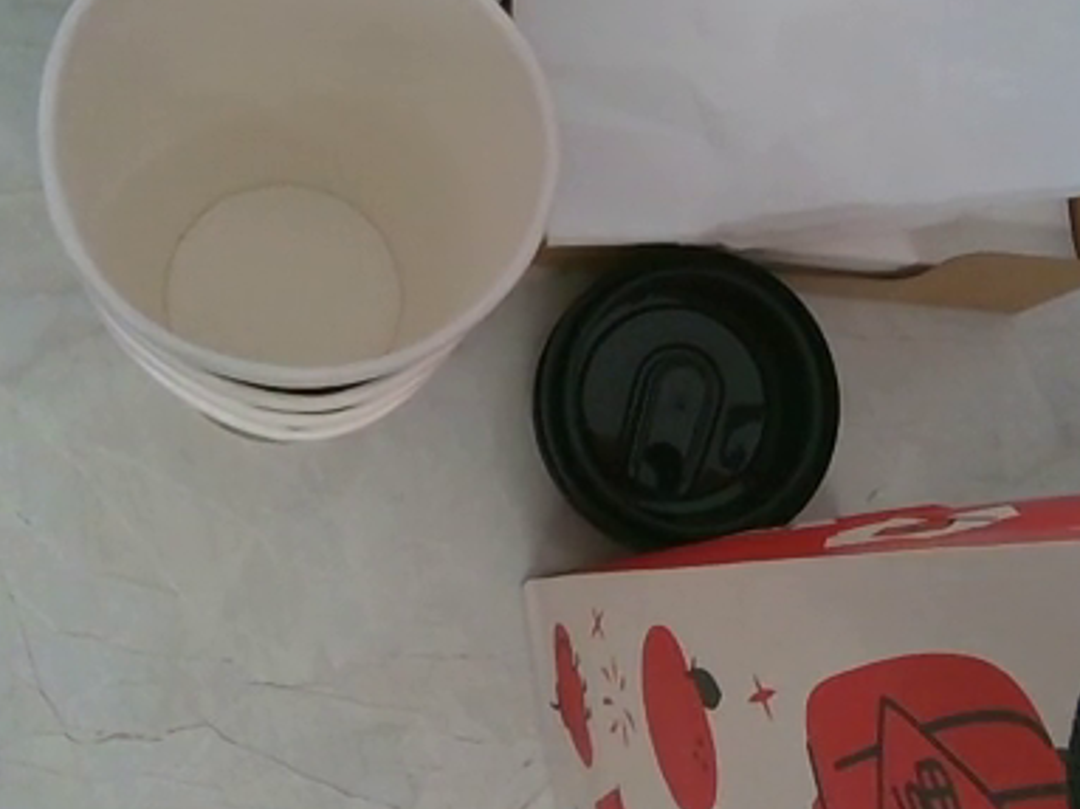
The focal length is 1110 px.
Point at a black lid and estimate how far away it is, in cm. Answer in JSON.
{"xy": [689, 410], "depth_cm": 34.0}
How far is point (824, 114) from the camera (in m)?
0.34
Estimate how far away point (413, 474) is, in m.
0.34
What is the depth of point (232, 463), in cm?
32.4
